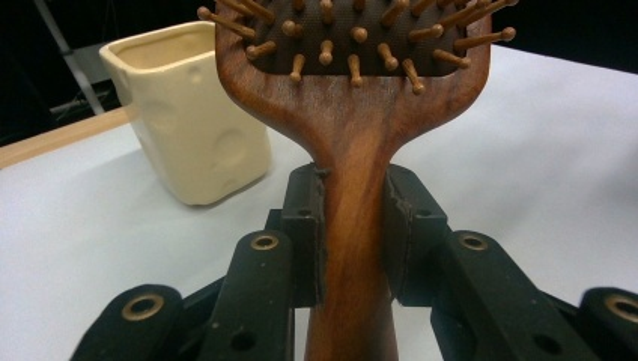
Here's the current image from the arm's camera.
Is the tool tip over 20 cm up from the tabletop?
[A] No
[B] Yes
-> [A] No
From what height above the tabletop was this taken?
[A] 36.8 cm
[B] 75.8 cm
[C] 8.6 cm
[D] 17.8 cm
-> [D] 17.8 cm
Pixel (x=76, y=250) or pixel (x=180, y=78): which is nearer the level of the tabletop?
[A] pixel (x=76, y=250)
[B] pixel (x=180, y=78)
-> [A] pixel (x=76, y=250)
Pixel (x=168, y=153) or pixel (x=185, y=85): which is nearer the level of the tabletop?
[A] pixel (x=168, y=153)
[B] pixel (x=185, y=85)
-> [A] pixel (x=168, y=153)
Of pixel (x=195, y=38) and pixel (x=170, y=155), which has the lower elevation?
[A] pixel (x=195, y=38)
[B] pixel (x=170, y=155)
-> [B] pixel (x=170, y=155)
